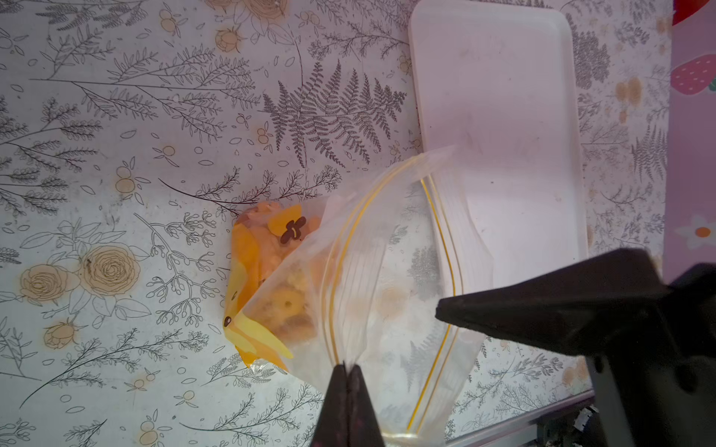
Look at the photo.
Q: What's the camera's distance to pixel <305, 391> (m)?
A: Around 0.258 meters.
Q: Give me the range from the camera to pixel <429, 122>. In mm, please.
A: Roughly 293 millimeters.
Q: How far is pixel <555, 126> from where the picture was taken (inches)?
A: It's about 14.2 inches away.
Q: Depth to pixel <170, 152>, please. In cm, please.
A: It's roughly 21.3 centimeters from the lens.
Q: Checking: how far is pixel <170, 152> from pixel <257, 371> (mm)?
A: Looks like 203 millimeters.
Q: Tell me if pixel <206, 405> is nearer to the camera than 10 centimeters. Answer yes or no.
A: no
